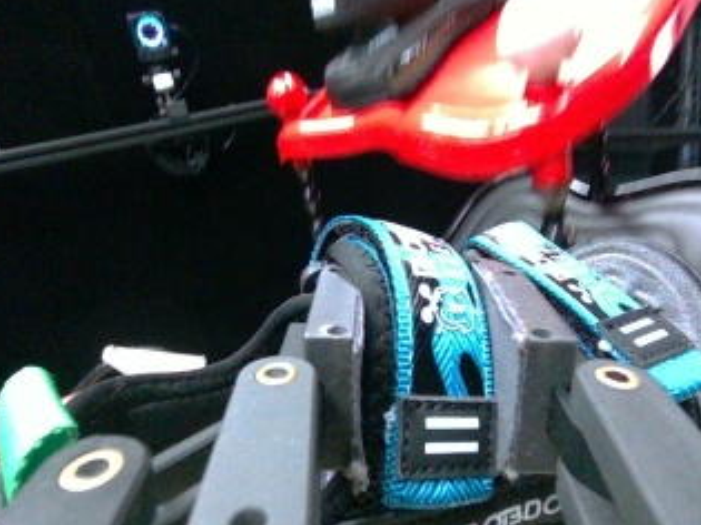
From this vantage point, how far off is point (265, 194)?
approximately 133.0 centimetres
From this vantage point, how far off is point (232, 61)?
approximately 123.4 centimetres
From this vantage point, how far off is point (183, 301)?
approximately 128.4 centimetres
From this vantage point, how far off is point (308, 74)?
approximately 133.8 centimetres
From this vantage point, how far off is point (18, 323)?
approximately 111.2 centimetres
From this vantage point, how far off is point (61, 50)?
approximately 106.8 centimetres
